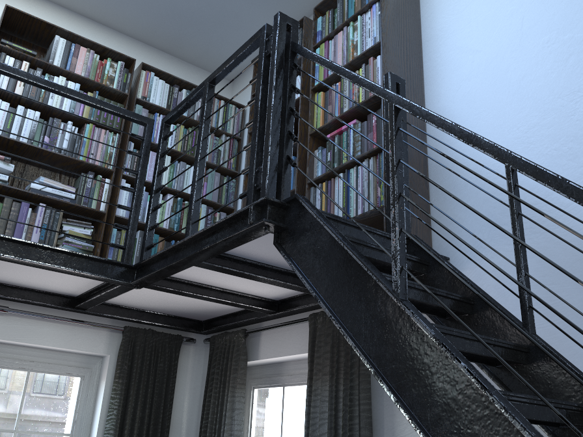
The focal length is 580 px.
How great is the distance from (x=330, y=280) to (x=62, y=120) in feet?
8.47

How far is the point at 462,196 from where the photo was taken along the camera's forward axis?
2499 millimetres

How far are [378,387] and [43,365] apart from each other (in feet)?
6.72

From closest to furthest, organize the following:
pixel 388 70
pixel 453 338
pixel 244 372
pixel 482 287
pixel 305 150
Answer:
pixel 453 338, pixel 482 287, pixel 388 70, pixel 305 150, pixel 244 372

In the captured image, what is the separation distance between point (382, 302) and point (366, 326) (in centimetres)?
8

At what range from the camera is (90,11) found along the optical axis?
4042 millimetres

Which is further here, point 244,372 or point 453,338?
point 244,372

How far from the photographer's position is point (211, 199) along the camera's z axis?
13.2 ft

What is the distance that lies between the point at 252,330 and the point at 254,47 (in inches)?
66.4

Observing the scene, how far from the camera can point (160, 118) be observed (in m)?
3.96

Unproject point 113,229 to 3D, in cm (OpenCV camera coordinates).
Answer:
(-109, 7, 352)

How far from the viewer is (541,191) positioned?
7.22 feet

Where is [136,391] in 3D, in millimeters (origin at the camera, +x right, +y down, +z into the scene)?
(-947, 1056, 3524)

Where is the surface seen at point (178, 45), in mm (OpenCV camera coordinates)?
(-866, -1325, 4363)

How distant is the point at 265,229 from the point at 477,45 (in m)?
1.44

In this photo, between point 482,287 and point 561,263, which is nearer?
point 561,263

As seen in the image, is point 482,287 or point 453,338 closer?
point 453,338

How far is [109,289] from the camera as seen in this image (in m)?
2.99

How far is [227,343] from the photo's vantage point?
11.7 ft

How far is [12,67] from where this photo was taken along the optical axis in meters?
2.72

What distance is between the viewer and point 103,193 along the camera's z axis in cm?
356

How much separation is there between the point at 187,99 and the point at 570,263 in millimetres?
1881

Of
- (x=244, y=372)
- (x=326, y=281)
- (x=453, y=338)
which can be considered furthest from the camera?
(x=244, y=372)
